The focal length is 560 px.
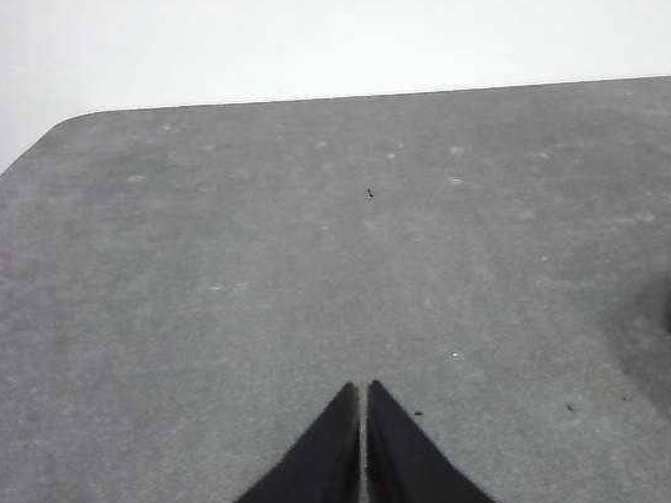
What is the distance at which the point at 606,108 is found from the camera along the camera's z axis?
2.037 ft

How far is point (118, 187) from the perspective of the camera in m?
0.509

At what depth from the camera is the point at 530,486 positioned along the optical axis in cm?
23.1

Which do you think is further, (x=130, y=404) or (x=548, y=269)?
(x=548, y=269)

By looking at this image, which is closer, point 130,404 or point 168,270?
point 130,404

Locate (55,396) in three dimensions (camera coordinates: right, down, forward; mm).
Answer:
(-142, 74, 294)

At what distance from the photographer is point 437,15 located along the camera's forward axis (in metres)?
0.651

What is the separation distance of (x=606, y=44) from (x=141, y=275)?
1.983 feet

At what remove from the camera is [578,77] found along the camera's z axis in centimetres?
69.7

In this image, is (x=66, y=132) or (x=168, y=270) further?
(x=66, y=132)

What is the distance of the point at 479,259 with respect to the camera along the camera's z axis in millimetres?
379

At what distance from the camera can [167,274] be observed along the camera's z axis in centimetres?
38.5

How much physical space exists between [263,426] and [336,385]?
4.2cm

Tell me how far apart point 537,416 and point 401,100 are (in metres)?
0.494

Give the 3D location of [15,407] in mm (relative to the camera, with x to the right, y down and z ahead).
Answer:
(-159, 78, 289)

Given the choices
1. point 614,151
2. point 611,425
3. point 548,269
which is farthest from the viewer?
point 614,151

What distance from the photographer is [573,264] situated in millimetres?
368

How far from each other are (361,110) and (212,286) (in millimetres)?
361

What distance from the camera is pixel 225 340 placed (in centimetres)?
32.3

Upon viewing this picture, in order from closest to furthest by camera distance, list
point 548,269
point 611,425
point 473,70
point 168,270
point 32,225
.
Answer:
point 611,425 < point 548,269 < point 168,270 < point 32,225 < point 473,70

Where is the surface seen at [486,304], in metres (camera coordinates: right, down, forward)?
(0.091, 0.032, 0.337)

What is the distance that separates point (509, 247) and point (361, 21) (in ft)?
1.243

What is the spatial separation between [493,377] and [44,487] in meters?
0.212
